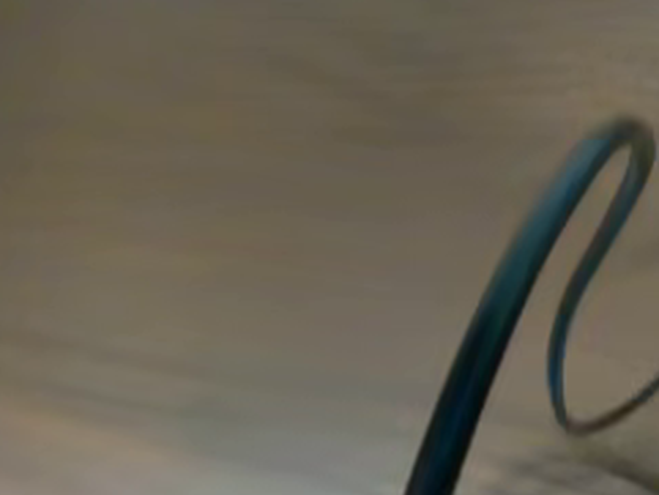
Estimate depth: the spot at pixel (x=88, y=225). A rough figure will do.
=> Close to 515 millimetres.
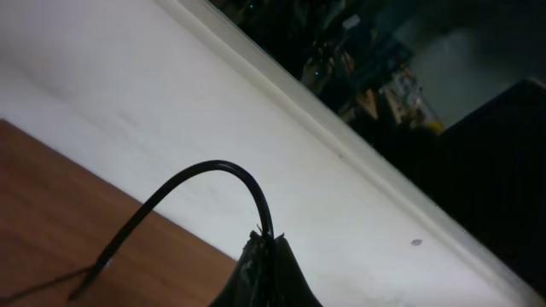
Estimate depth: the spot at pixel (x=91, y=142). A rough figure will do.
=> Close to 493 millimetres.
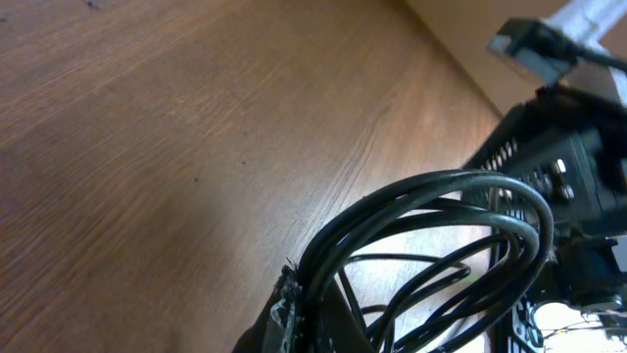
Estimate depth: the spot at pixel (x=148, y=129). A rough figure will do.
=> Close to 295 millimetres.
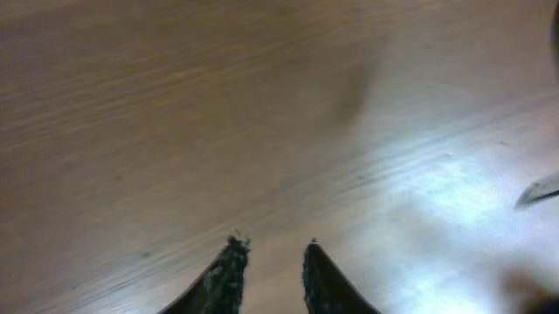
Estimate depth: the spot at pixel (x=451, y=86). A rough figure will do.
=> Close to 333 millimetres.
